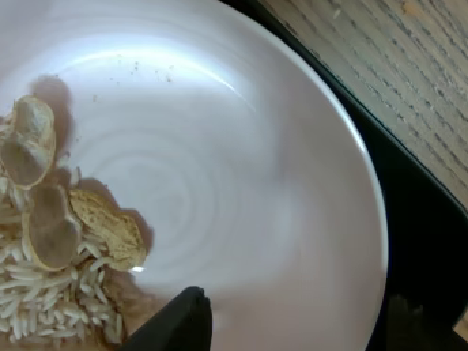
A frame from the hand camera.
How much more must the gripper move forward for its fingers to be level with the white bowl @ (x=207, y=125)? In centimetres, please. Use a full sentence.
Counting only the direction the gripper points, the white bowl @ (x=207, y=125) is ahead of the jaw tips by 4.8 cm.

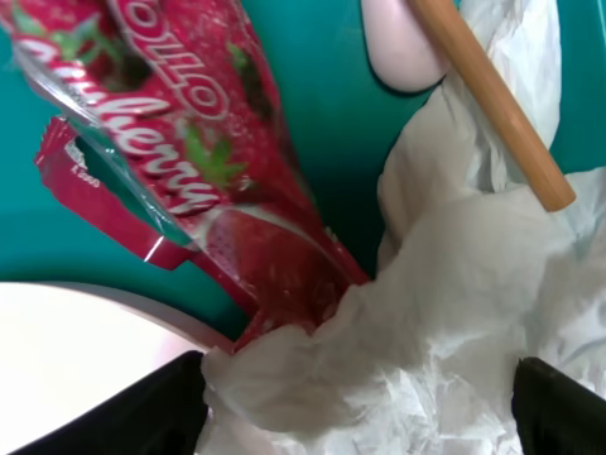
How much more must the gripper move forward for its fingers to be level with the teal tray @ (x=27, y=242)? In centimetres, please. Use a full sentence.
Counting only the direction the gripper points, the teal tray @ (x=27, y=242) is ahead of the jaw tips by 4.4 cm.

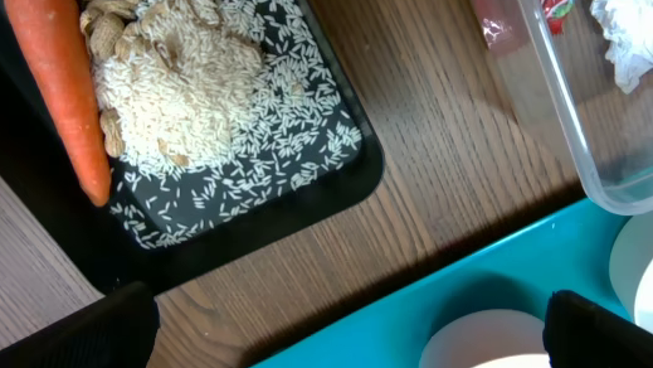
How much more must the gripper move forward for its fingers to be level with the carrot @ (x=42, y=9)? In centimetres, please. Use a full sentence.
Counting only the direction the gripper points, the carrot @ (x=42, y=9) is ahead of the jaw tips by 13.9 cm.

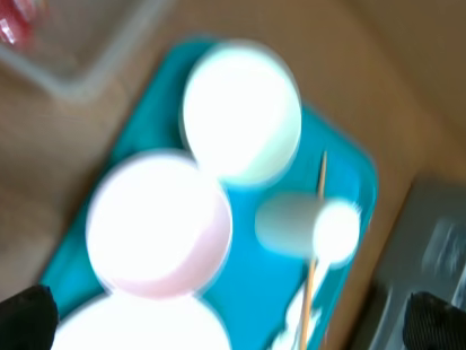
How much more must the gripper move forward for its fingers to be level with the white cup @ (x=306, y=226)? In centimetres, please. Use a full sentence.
Counting only the direction the gripper points, the white cup @ (x=306, y=226) is ahead of the jaw tips by 20.3 cm.

